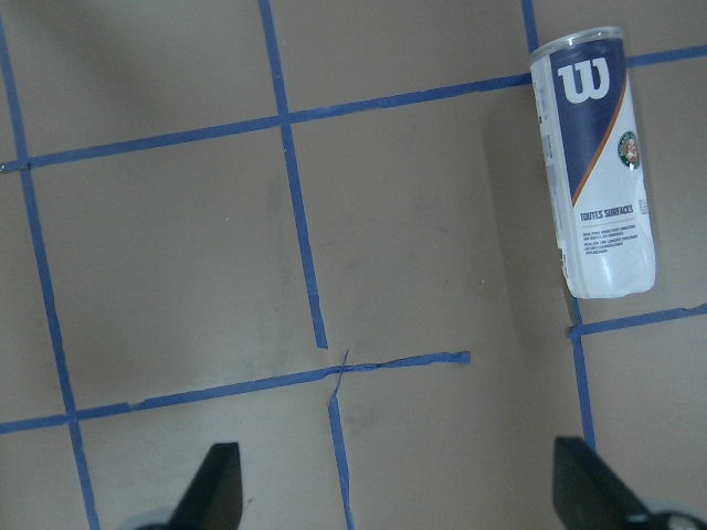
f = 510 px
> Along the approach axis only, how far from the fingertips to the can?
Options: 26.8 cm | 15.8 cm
26.8 cm
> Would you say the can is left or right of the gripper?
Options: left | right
right
